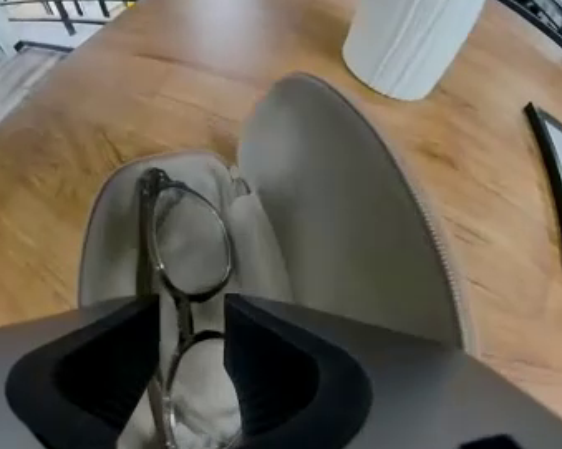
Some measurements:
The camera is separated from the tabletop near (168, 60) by 19 cm.
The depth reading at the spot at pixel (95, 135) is 16 cm.
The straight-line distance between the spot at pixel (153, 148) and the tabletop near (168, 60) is 11 cm.
